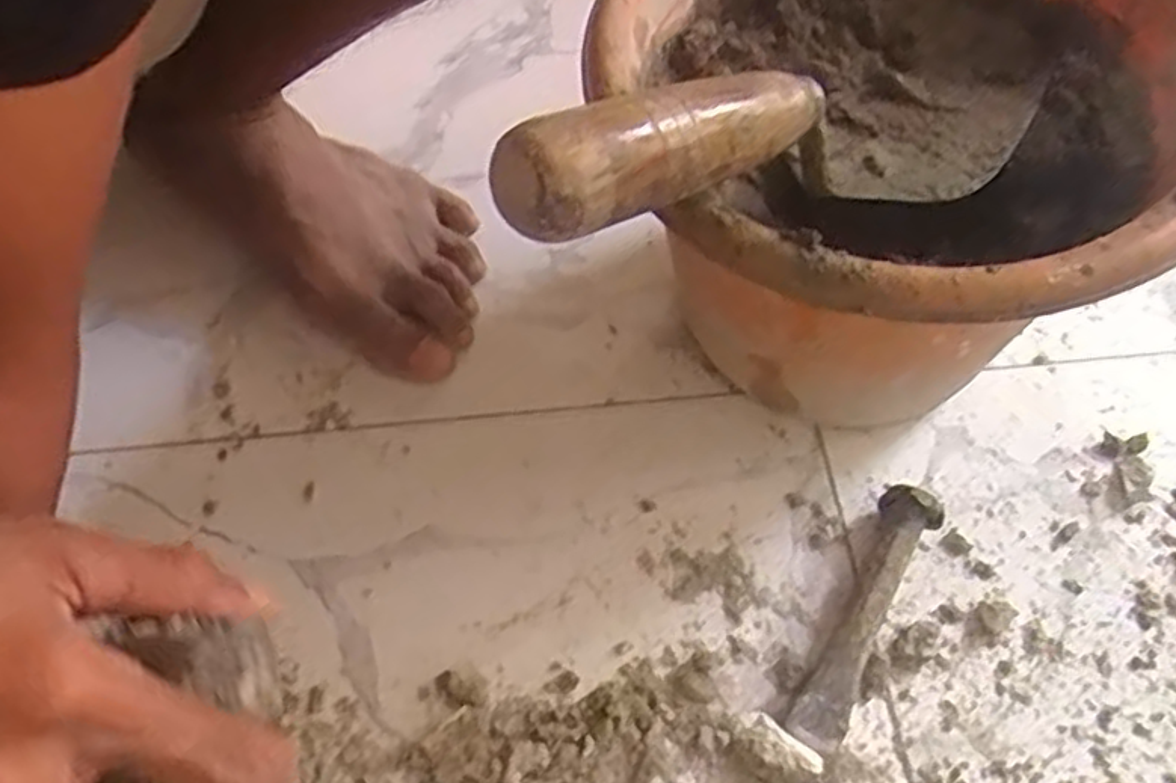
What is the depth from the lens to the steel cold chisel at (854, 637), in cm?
39.9
